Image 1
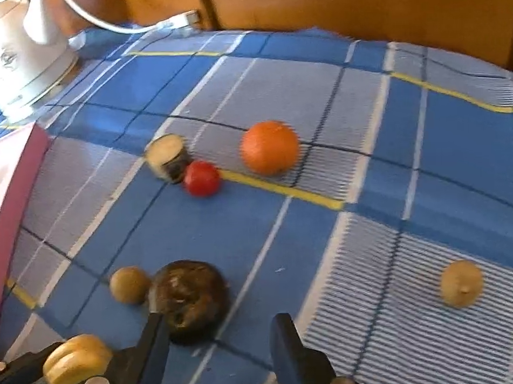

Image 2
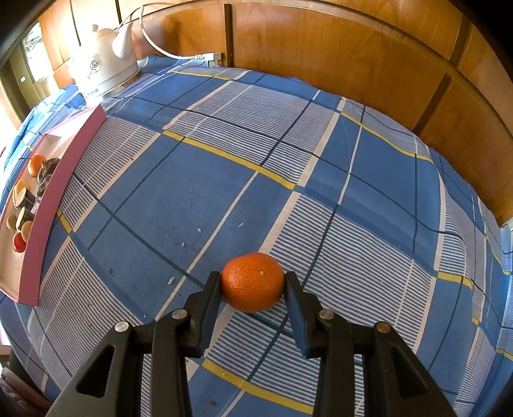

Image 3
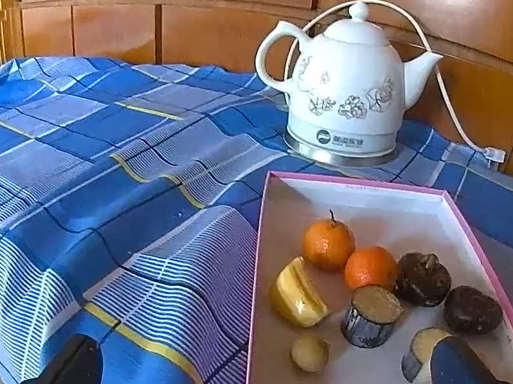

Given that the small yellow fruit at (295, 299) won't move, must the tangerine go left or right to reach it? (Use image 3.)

Left.

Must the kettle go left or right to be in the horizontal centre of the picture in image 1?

Right.

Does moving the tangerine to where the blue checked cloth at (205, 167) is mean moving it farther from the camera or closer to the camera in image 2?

Farther.

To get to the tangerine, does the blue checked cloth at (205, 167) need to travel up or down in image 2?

Down.

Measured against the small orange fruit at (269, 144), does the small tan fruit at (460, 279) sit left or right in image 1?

Right.

